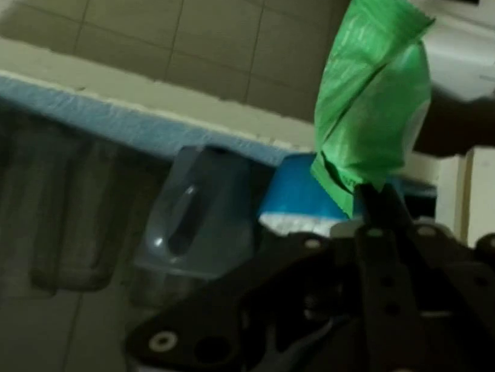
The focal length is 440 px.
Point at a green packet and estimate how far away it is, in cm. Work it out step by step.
Location: (374, 99)
Opposite edges: (322, 78), (424, 116)
Size in pixels = √((424 − 322)² + (116 − 78)²) = 109 px
Real size ≈ 4.0 cm
Depth = focal length × real size ÷ size in pixels = 440 × 4.0 ÷ 109 = 16.1 cm
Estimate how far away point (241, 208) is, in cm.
35.1
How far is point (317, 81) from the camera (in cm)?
66.0
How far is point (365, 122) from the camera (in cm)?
15.5
